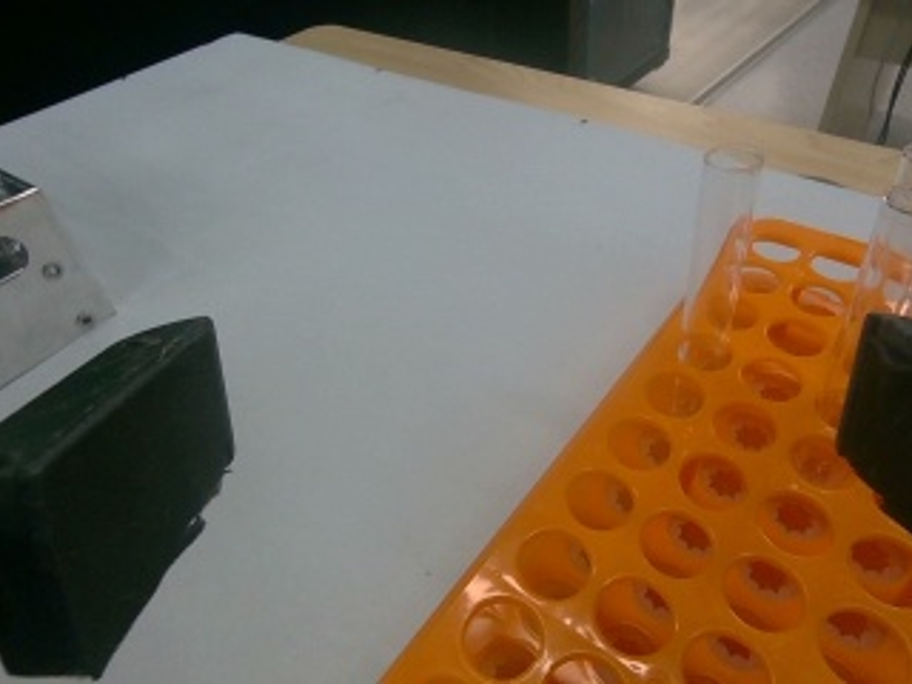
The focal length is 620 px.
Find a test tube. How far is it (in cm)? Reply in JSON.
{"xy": [731, 169], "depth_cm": 15.9}
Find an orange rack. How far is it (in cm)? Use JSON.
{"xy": [696, 560], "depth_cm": 15.8}
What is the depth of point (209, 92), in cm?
51.0
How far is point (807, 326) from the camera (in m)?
0.211
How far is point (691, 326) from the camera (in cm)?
19.9
